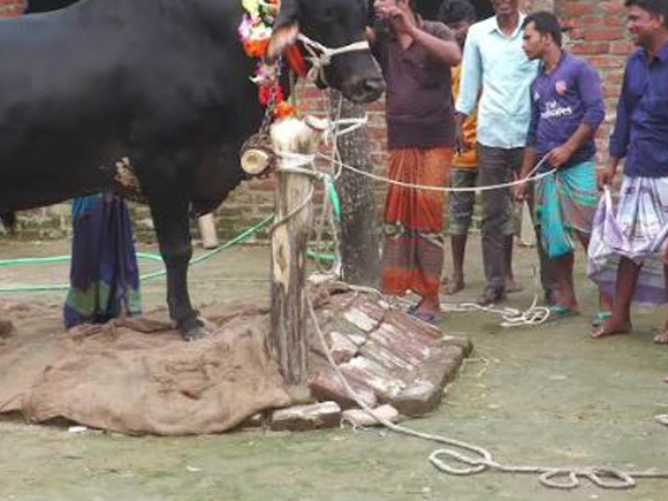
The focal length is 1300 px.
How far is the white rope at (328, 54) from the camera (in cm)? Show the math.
Opposite edges: (297, 39), (369, 45)
Physical span ≈ 32.4 cm
Apparent span = √((369 − 297)² + (45 − 39)²) = 72 px
Distance from the camera = focal length × physical span / apparent span = 1300 × 32.4 / 72 = 585.0 cm
